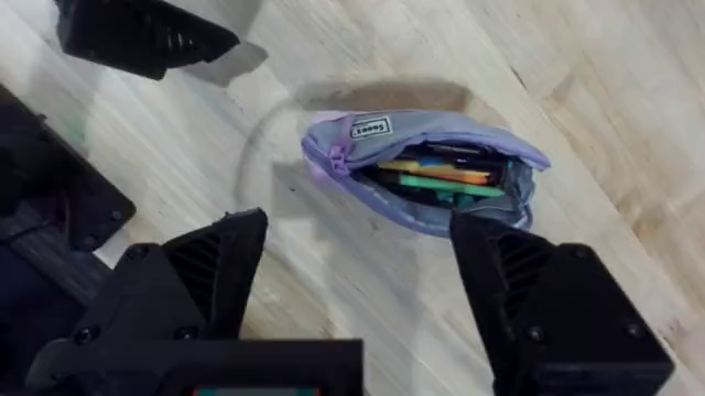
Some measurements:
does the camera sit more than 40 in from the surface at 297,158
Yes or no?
No
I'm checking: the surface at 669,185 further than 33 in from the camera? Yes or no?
No
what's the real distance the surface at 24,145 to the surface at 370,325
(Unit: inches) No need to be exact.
15
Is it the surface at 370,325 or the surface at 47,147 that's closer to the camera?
surface at 47,147
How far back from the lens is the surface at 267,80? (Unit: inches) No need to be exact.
15
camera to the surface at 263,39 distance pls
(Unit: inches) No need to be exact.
15
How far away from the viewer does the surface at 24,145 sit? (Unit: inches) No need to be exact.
14
